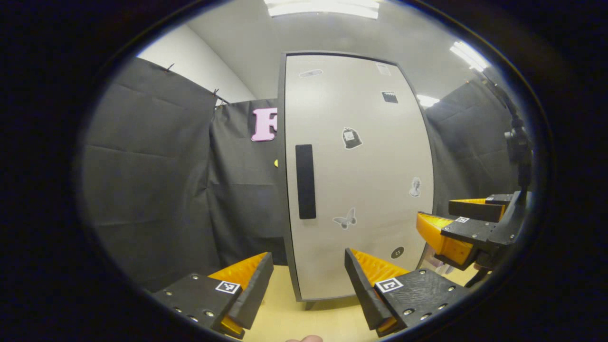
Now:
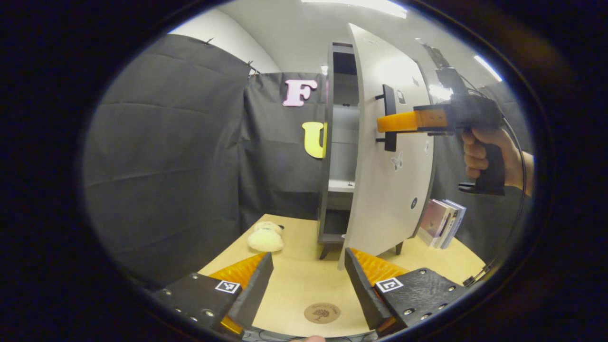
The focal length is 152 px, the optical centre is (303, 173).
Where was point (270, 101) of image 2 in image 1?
[238, 136]
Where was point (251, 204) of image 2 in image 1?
[231, 250]
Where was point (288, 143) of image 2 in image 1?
[260, 185]
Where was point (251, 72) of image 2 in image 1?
[217, 103]
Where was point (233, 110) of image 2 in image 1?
[198, 150]
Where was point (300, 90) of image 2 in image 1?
[269, 121]
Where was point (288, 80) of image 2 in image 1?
[256, 110]
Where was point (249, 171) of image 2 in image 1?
[222, 218]
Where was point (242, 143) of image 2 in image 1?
[211, 188]
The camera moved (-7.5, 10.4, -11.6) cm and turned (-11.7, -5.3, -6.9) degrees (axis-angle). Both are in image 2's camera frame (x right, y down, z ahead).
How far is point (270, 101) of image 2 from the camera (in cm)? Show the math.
Same point in image 1: (238, 136)
Lens distortion: too large to triangulate
Depth by eye: about 106.1 cm
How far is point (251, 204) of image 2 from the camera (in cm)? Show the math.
Same point in image 1: (231, 250)
Lens distortion: too large to triangulate
Depth by eye: about 109.9 cm
